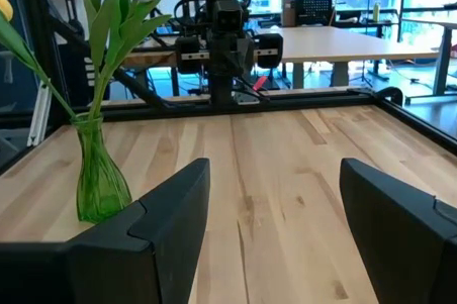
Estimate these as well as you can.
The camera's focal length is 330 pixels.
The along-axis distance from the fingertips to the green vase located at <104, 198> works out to 0.235 m.
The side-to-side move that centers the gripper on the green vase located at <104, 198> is 0.186 m to the left.
